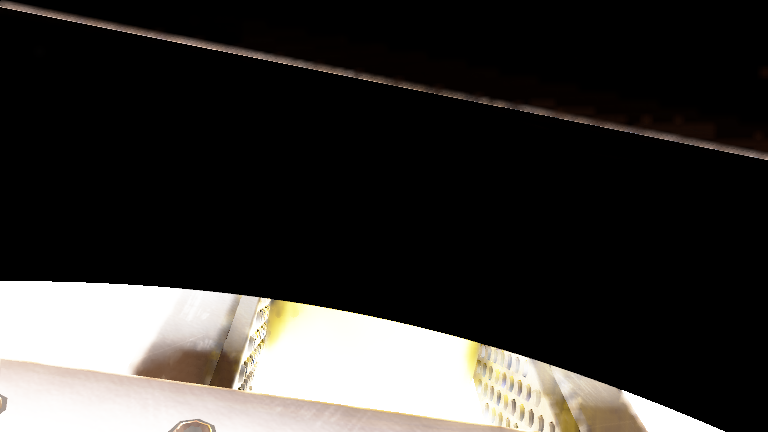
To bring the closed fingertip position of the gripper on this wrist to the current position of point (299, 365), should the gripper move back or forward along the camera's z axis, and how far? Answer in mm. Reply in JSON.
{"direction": "back", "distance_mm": 47}

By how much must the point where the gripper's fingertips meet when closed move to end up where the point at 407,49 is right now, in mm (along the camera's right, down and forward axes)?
(10, -54, 3)

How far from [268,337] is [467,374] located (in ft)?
0.14

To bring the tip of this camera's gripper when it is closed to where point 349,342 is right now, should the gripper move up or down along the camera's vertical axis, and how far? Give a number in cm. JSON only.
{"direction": "down", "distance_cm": 2.1}

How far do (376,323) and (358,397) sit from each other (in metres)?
0.02

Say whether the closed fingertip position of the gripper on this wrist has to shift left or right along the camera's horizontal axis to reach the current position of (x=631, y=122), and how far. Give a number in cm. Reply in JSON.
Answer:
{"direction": "right", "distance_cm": 7.8}

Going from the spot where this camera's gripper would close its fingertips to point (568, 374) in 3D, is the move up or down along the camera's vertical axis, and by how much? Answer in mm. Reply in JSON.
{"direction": "down", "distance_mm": 21}

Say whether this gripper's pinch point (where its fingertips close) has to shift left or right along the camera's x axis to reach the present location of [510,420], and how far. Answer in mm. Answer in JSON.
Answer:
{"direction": "right", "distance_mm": 26}

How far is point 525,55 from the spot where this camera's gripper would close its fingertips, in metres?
0.07

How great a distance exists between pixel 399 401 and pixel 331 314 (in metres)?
0.03

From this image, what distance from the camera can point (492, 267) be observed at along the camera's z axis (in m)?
0.03

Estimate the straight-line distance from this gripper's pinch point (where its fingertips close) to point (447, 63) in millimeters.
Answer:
55

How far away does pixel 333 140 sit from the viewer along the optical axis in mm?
55

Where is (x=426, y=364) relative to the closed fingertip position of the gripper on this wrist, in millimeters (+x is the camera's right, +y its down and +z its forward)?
(12, 26, -46)

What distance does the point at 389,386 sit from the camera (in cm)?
14.0

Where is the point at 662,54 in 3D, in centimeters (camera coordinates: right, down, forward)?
(5.2, -3.0, 12.0)

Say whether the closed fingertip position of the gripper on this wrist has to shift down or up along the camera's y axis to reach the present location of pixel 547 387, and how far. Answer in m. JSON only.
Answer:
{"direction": "down", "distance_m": 0.022}

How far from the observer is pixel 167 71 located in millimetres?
88

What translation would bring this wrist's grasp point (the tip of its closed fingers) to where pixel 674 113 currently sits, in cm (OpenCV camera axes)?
(9.1, -3.7, 1.2)

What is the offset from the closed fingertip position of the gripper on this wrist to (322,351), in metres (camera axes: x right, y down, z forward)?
(-0.010, 0.023, -0.048)
